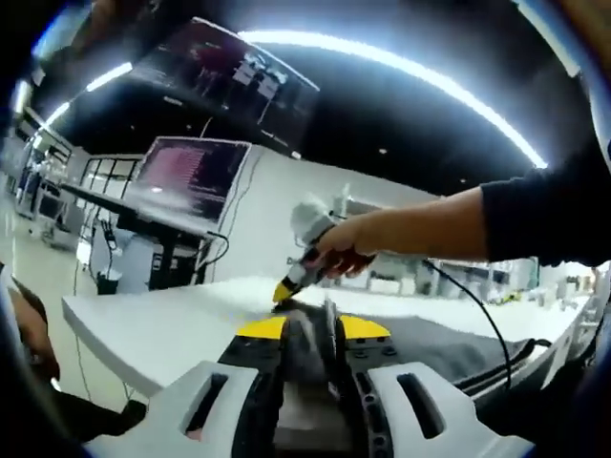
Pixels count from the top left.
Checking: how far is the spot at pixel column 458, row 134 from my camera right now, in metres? 2.01 m
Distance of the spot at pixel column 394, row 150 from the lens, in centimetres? 270 cm
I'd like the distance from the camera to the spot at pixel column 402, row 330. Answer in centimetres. 31 cm
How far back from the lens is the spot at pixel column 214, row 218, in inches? 16 in
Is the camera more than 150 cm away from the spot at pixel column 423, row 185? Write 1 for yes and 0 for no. 1
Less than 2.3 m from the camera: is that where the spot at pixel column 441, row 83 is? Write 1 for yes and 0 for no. 1
